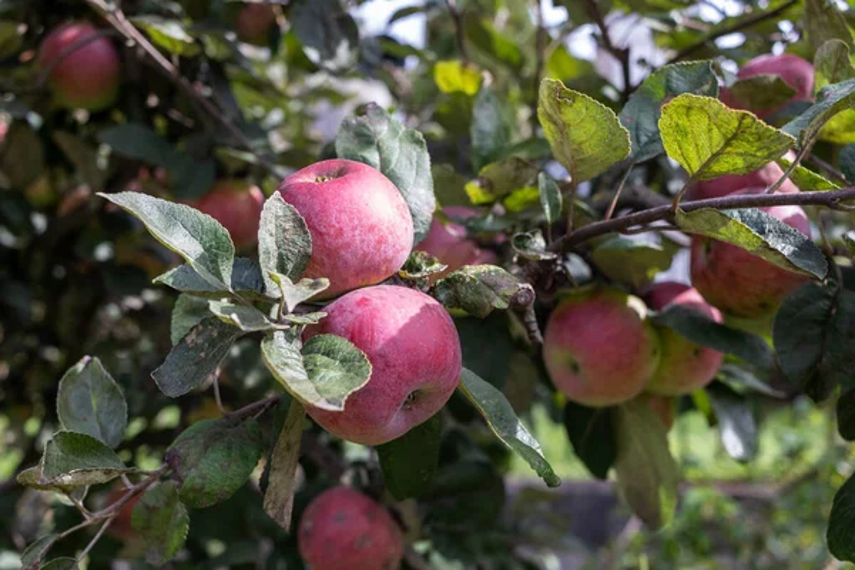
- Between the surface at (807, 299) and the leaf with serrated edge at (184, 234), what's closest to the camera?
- The leaf with serrated edge at (184, 234)
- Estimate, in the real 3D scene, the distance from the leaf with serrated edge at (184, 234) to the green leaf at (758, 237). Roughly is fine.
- 0.26 m
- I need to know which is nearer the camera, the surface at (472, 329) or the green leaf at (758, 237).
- The green leaf at (758, 237)
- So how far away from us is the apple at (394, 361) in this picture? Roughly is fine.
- 0.56 m
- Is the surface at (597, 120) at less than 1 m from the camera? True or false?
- True
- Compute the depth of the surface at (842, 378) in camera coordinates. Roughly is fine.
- 0.69 m
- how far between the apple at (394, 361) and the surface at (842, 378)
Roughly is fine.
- 0.28 m
